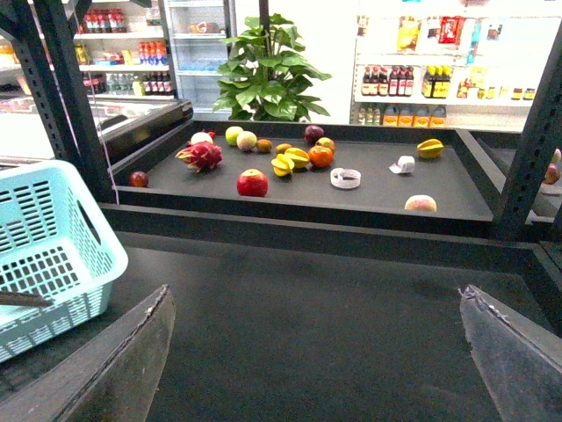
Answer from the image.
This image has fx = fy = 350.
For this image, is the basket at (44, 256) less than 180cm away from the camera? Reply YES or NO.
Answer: YES.
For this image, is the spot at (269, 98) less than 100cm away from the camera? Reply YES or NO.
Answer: NO.
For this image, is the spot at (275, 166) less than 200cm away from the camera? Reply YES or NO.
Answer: YES.
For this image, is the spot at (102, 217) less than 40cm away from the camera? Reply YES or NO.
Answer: NO.
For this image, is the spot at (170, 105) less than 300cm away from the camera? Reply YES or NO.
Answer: YES.
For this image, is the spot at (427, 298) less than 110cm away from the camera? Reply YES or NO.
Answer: YES.
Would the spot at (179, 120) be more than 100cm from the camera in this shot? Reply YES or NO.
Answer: YES.
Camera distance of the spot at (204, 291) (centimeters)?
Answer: 72.6
